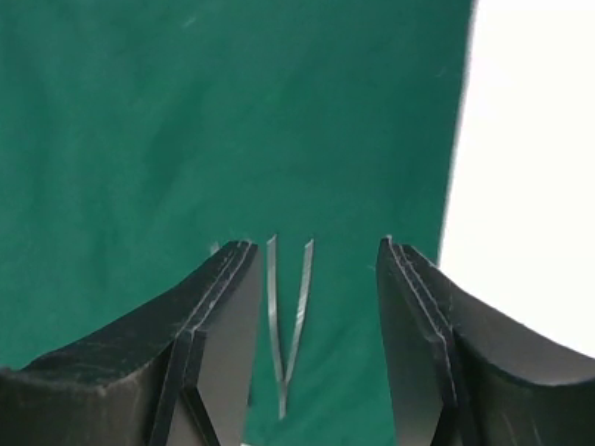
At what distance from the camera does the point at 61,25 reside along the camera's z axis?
0.863 feet

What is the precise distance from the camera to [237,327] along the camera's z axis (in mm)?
135

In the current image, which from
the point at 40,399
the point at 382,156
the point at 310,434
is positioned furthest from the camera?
the point at 310,434

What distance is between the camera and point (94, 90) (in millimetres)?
279

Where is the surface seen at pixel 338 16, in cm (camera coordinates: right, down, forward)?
(1.8, -9.1, 24.8)

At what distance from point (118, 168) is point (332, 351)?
0.536ft

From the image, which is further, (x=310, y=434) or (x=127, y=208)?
(x=310, y=434)

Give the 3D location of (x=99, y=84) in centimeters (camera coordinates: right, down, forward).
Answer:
(-9.5, -6.7, 27.7)

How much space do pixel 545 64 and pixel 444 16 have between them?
52mm

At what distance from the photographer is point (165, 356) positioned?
0.256 ft

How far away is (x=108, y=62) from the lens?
271mm

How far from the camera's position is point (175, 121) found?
0.930ft

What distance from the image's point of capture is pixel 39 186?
0.313m

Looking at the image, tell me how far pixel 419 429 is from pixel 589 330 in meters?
0.282

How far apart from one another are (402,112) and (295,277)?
0.113 m

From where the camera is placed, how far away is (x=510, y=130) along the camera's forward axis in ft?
0.891

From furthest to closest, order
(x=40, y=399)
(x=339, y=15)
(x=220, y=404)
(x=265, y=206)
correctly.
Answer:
1. (x=265, y=206)
2. (x=339, y=15)
3. (x=220, y=404)
4. (x=40, y=399)

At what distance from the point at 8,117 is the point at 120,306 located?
0.127 meters

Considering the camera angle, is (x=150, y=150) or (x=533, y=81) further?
(x=150, y=150)

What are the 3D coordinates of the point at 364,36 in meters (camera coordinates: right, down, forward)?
(0.030, -0.083, 0.251)

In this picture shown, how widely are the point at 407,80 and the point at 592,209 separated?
4.75 inches

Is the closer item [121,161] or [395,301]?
[395,301]

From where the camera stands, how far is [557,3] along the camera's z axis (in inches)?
9.36
